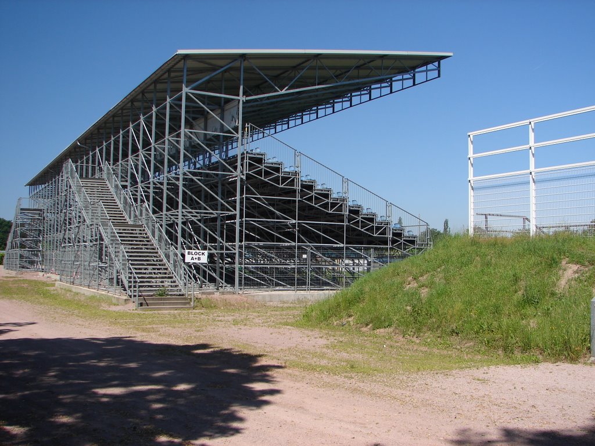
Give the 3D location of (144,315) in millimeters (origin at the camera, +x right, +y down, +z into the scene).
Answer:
(-5269, 3190, 18859)

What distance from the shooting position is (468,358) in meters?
11.0

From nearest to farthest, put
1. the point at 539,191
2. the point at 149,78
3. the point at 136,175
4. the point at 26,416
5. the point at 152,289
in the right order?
the point at 26,416
the point at 539,191
the point at 152,289
the point at 149,78
the point at 136,175

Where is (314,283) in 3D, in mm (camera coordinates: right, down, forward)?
(933, 3305, 29828)

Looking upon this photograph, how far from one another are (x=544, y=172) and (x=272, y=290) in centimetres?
1558

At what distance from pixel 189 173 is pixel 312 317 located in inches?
604

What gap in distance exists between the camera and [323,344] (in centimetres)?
1275

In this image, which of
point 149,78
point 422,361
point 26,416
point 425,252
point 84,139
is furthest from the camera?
point 84,139

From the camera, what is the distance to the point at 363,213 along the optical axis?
3108 centimetres

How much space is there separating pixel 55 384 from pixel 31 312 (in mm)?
12025

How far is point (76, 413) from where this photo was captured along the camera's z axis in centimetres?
691

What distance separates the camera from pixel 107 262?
2577 cm

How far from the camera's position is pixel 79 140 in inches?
1657

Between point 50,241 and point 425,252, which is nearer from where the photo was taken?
point 425,252

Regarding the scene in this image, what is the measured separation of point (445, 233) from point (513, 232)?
13.2 feet

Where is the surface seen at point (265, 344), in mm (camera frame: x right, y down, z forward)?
(-750, 2819, 12750)

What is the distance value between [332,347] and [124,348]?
15.0 ft

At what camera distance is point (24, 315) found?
60.0ft

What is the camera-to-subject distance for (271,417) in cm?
683

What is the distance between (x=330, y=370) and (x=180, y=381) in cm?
264

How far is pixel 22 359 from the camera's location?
34.1 feet

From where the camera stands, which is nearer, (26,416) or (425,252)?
(26,416)
